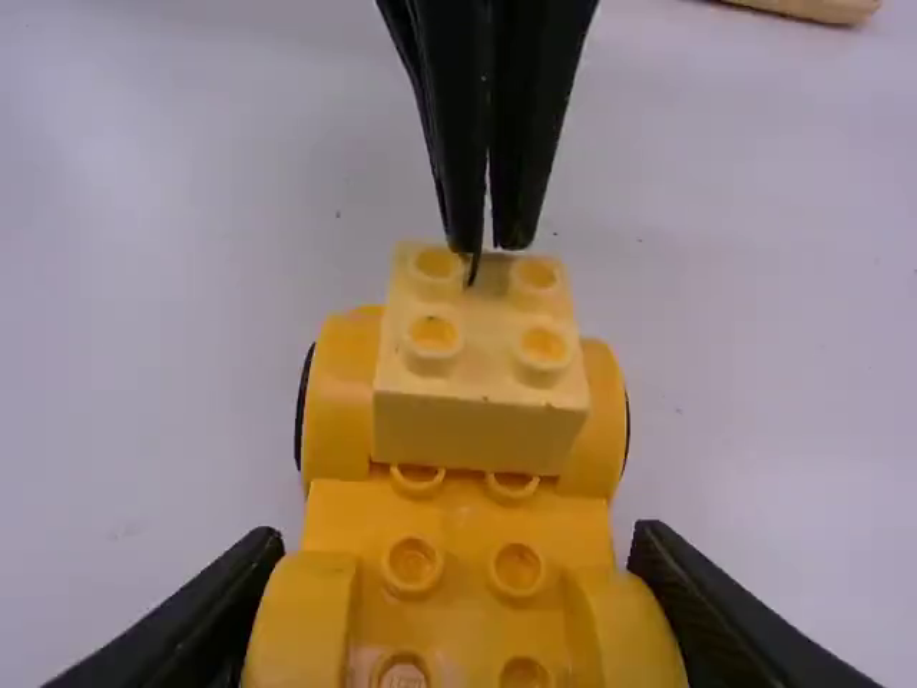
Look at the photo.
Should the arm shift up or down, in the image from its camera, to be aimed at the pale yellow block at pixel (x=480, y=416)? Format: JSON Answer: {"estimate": "up"}
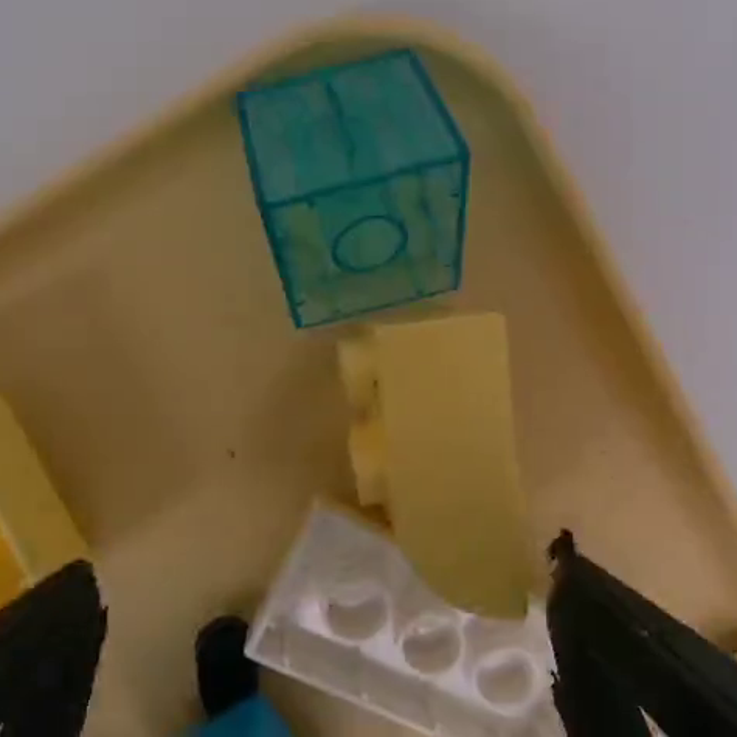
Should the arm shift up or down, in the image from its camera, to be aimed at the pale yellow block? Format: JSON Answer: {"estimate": "up"}
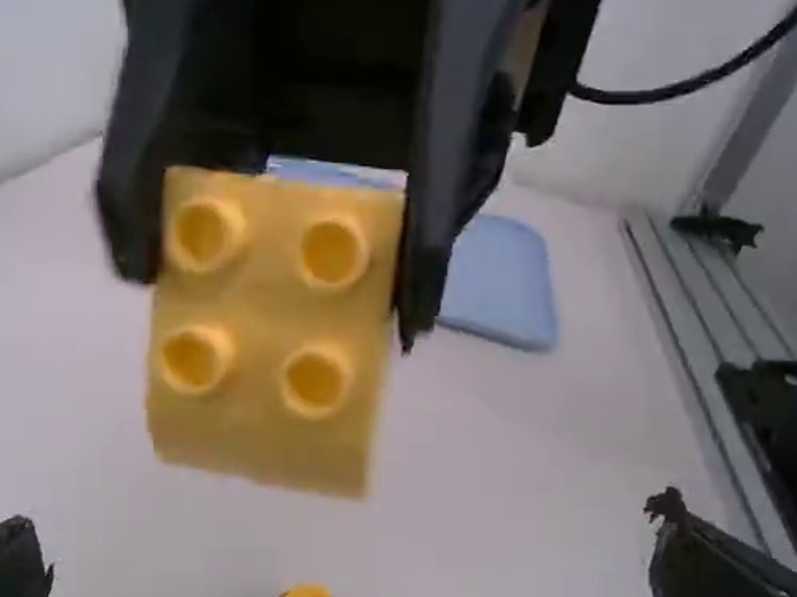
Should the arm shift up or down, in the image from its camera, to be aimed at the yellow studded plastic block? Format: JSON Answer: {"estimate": "up"}
